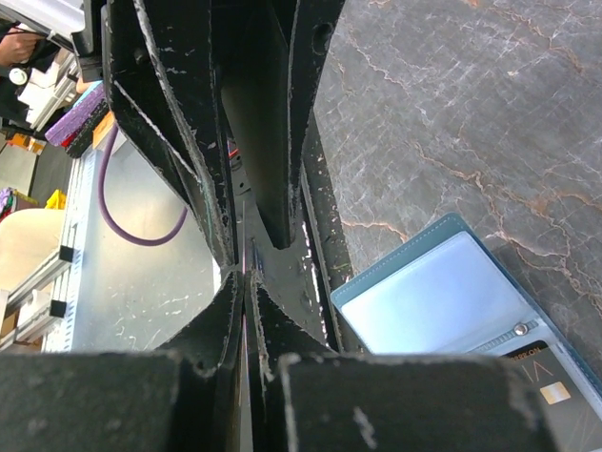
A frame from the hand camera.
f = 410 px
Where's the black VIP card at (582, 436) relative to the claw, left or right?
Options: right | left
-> right
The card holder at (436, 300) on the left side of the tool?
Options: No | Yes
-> No
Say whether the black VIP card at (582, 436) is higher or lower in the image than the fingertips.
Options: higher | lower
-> lower
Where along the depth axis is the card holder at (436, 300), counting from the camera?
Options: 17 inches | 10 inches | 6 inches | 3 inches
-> 10 inches
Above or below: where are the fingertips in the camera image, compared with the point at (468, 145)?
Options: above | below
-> below
